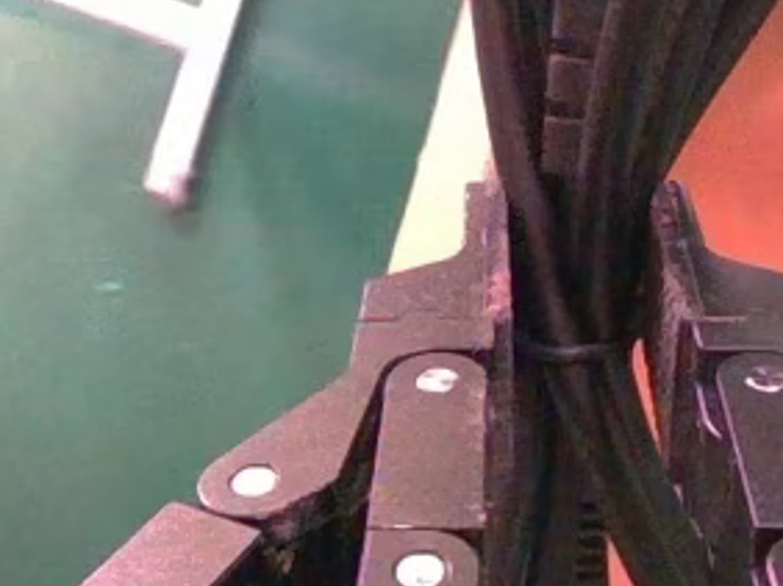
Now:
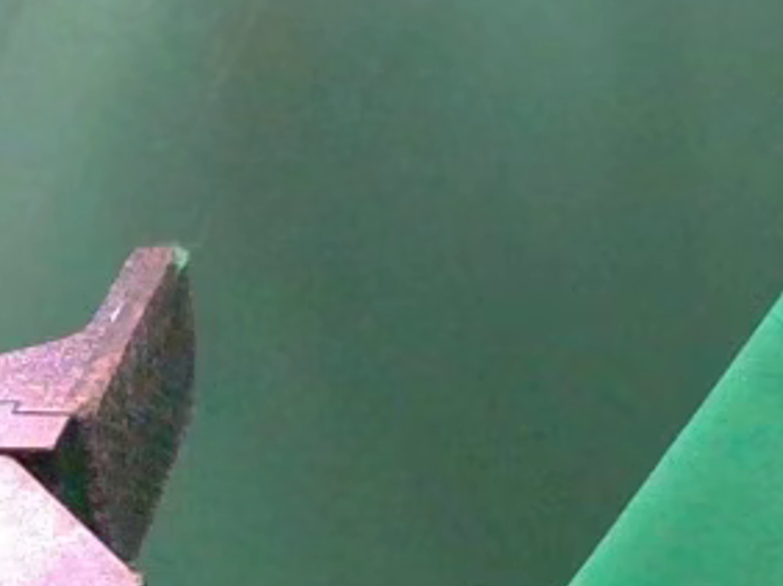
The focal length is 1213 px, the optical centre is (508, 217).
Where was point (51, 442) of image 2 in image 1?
on the gripper
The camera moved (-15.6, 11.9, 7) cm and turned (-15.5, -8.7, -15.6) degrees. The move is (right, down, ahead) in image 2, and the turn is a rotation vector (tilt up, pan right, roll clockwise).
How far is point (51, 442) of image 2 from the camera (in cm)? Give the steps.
Match in image 1: it moves with the camera, so can't triangulate
Estimated depth: about 11.2 cm
